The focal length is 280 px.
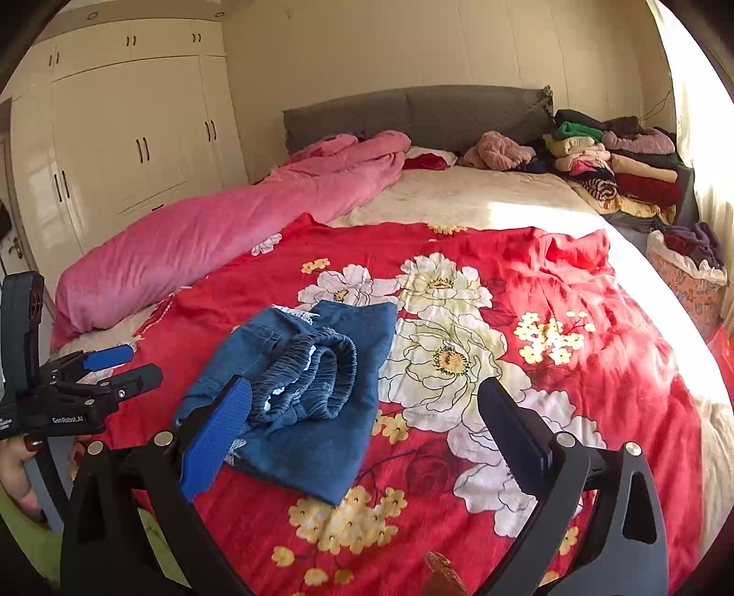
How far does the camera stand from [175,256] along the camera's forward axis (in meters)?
0.532

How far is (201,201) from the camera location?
0.603 m

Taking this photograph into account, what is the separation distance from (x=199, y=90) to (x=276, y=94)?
795mm

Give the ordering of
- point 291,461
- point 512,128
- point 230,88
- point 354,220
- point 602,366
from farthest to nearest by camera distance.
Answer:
point 230,88 > point 512,128 > point 354,220 > point 602,366 > point 291,461

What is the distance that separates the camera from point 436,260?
455 millimetres

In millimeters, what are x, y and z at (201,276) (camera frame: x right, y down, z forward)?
(-388, -60, 592)

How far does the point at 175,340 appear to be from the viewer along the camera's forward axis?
0.391 metres

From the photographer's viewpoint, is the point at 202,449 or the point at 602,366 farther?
the point at 602,366

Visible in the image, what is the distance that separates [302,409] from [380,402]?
7.6 centimetres

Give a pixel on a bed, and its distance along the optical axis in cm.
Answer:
(482, 202), 82.8 cm

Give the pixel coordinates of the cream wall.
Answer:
(367, 46)

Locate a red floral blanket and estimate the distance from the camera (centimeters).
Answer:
[597, 367], 21.8 centimeters

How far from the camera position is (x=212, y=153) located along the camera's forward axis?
2173 millimetres

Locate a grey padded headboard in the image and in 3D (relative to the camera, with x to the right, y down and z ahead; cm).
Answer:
(413, 113), at (35.2, -135.0, 166.5)

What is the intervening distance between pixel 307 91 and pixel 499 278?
2.495 metres

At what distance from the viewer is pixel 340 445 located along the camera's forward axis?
0.205 metres

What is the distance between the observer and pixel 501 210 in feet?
2.436

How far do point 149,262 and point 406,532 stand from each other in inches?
26.21

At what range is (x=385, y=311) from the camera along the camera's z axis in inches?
12.84

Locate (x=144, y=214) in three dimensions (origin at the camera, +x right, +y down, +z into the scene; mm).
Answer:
(-1775, -709, 1684)
